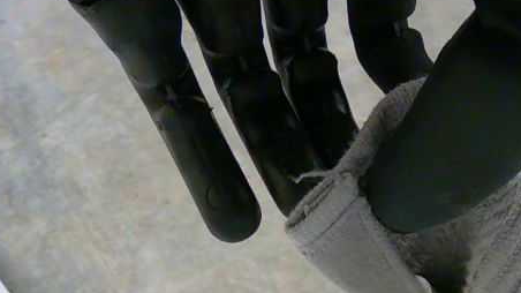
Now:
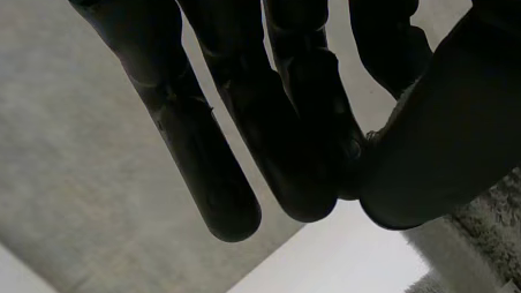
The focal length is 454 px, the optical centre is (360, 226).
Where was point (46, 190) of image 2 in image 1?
[60, 230]
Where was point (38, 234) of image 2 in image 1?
[40, 273]
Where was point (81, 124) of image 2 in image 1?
[113, 170]
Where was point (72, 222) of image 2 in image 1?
[77, 266]
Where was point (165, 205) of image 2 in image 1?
[176, 266]
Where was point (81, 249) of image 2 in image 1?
out of view
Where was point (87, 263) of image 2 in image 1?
out of view
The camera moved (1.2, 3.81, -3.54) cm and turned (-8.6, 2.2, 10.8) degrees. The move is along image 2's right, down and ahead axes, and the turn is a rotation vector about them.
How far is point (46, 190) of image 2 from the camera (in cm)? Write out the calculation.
Same point in image 1: (60, 230)
Lens distortion: small
Without the rotation = (60, 230) rotated by (8.6, -2.2, -10.8) degrees = (34, 221)
Shift in y = 221 - 190 = 31 px
Pixels from centre = 221 - 226 = -5 px
Depth = (focal length × move down - pixels from centre × move ahead) / shift = (454 × 3.81 - (-5) × (-3.54)) / 31 = (1729.74 - 17.7) / 31 = 1712.04 / 31 = 55.2 cm
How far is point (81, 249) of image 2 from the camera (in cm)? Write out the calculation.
Same point in image 1: out of view, so can't triangulate
Depth by eye ≈ 57.3 cm
